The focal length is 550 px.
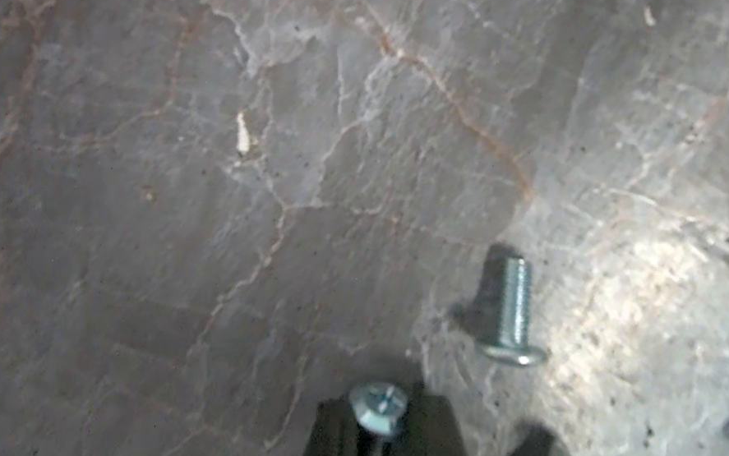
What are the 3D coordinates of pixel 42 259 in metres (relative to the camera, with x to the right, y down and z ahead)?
(-0.057, 0.004, 0.101)

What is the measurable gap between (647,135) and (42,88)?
4.12 inches

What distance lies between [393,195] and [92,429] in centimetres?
6.7

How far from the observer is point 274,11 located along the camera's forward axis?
0.090m

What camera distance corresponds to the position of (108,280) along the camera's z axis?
101 millimetres

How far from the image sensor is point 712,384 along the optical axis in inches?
4.00

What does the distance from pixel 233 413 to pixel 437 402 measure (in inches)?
1.45

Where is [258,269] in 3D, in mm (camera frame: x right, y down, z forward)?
(-18, 6, 100)

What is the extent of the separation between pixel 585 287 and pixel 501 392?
0.075 feet

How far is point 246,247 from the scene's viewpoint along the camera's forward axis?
9.9 cm

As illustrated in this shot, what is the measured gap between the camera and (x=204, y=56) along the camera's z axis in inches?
3.62

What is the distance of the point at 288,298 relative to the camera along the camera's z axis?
10.1 cm

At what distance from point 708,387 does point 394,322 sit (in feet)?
0.185

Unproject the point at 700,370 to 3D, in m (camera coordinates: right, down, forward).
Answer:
(0.059, 0.023, 0.101)

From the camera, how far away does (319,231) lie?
0.322 feet

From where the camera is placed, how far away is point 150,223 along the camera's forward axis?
0.099m

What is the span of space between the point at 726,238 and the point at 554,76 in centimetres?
4.0

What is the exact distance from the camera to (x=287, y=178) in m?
0.096
